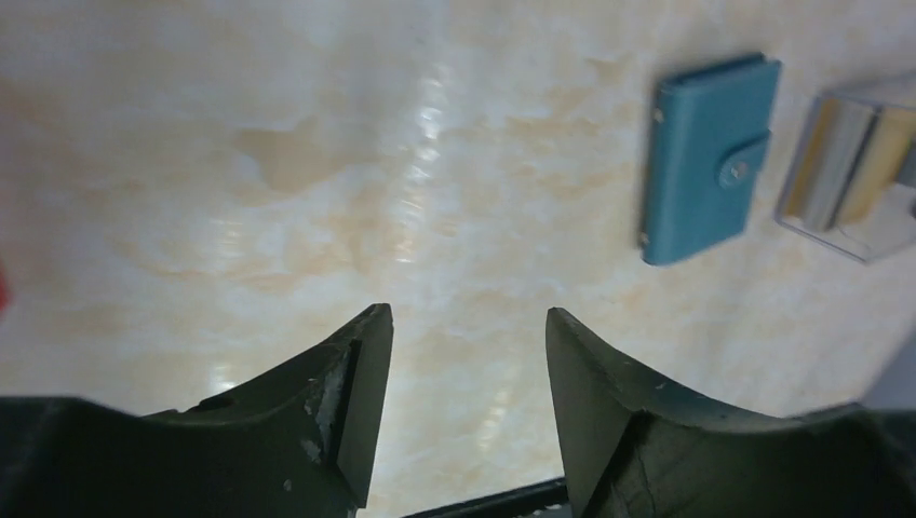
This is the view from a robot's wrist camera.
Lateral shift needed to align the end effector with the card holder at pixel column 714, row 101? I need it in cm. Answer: right 12.3
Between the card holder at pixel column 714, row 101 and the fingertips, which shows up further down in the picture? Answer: the fingertips
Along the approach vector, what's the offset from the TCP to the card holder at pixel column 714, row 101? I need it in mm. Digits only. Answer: 126
